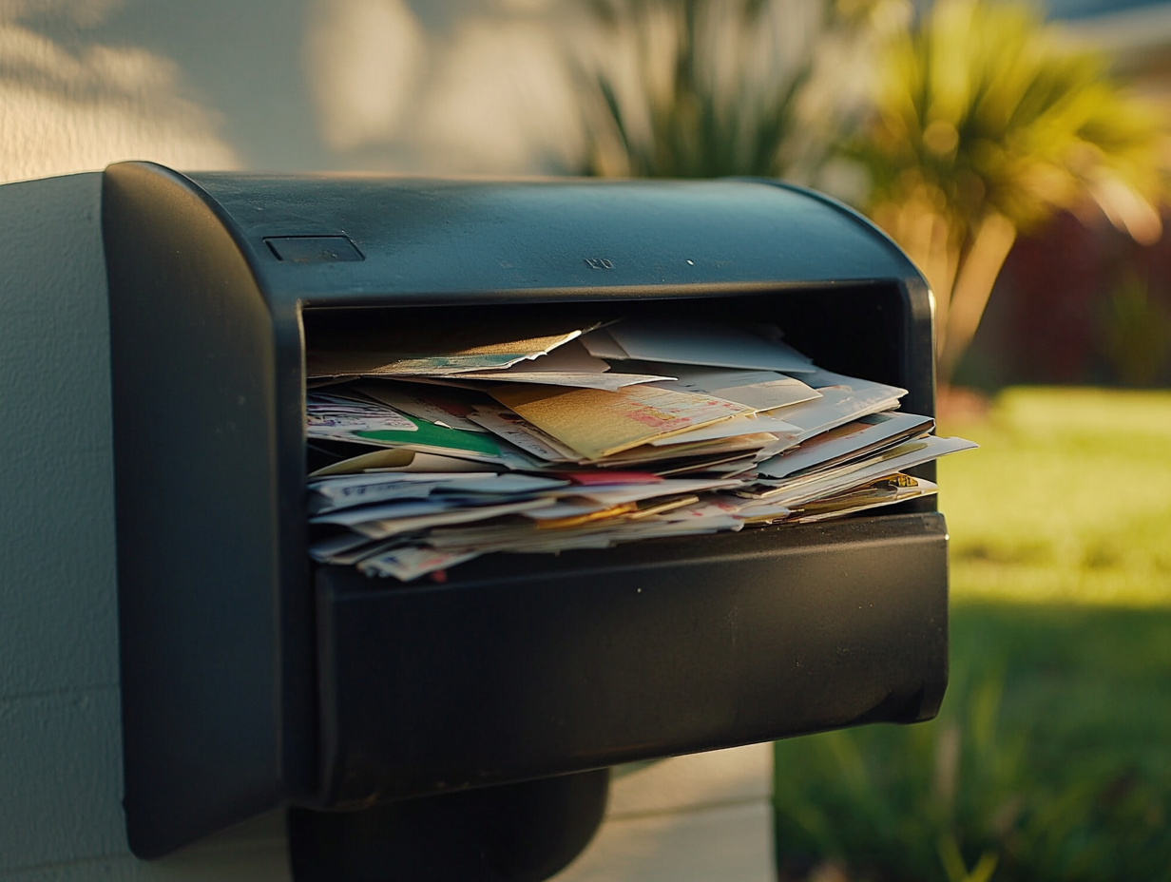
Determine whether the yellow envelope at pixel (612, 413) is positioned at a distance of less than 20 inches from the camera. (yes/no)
no
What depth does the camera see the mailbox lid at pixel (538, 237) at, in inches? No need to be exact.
37 inches
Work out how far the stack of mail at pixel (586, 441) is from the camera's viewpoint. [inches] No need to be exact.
35 inches
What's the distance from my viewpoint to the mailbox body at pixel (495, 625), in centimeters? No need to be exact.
87 centimeters
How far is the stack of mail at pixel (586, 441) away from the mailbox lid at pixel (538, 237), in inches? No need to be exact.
5 inches
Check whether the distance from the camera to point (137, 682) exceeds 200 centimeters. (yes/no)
no
